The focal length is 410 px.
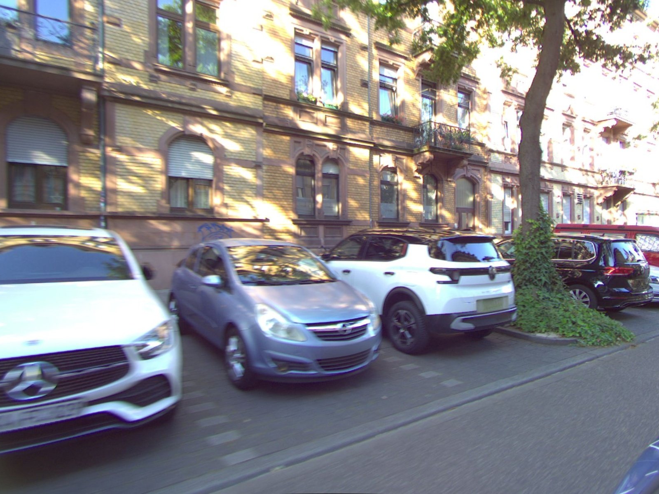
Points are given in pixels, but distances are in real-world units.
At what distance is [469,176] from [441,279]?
536 inches

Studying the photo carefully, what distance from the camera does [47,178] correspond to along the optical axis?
31.3ft

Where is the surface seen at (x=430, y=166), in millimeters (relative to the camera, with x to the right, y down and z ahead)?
(3932, -3049, 15882)

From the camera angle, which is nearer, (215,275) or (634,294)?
(215,275)

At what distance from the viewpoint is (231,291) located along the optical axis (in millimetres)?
4637

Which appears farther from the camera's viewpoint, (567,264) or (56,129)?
(56,129)

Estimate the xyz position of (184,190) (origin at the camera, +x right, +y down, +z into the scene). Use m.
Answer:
(-3.99, -1.50, 11.25)

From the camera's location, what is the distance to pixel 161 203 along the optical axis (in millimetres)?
10280

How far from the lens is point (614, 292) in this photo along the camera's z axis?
774 cm

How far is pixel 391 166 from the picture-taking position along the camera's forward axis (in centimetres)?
1504

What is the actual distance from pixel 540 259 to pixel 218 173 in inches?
319

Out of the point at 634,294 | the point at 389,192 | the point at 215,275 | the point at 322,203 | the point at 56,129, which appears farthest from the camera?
the point at 389,192

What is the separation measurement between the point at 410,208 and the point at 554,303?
8894 millimetres

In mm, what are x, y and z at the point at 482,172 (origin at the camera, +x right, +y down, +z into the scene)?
(6678, -3125, 17708)

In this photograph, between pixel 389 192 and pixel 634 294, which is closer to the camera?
pixel 634 294

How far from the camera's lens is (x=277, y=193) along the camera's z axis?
39.6 feet

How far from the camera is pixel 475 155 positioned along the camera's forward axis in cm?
1731

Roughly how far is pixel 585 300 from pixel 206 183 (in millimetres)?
9601

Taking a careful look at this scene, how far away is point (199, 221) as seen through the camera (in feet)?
35.4

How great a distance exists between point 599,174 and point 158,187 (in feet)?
80.3

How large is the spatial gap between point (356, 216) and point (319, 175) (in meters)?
1.87

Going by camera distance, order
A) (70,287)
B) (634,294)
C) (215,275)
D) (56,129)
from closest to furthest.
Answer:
(70,287)
(215,275)
(634,294)
(56,129)

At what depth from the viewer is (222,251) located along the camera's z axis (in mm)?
5124
